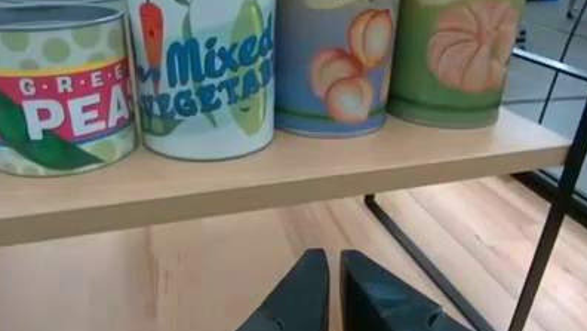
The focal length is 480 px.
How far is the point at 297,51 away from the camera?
22.0 cm

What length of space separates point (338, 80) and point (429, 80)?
52mm

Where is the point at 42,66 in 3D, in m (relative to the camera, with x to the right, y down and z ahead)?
(-0.089, -0.035, 0.172)

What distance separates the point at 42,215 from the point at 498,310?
0.305 meters

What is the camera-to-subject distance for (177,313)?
1.071 feet

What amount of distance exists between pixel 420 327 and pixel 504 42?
8.18 inches

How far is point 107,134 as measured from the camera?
0.196m

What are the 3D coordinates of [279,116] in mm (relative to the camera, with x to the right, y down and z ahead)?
(-7, -24, 240)

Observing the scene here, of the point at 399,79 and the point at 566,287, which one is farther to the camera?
the point at 566,287

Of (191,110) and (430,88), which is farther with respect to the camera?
(430,88)

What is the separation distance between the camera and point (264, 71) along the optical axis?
0.207 m

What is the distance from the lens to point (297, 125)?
9.32 inches

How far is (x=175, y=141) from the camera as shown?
0.206 meters

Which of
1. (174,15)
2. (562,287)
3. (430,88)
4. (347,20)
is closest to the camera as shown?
(174,15)

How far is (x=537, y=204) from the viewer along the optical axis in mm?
479

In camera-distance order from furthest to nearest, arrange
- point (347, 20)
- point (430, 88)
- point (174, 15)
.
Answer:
point (430, 88)
point (347, 20)
point (174, 15)

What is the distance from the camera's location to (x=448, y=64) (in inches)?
9.39

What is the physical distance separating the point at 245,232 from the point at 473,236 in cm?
20.2

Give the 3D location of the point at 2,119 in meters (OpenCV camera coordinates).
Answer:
(-0.108, -0.017, 0.178)

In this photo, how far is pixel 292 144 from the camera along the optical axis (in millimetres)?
229

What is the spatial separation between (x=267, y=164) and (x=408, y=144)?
72mm

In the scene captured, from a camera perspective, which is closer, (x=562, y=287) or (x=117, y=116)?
(x=117, y=116)

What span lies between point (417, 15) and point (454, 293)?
215 mm
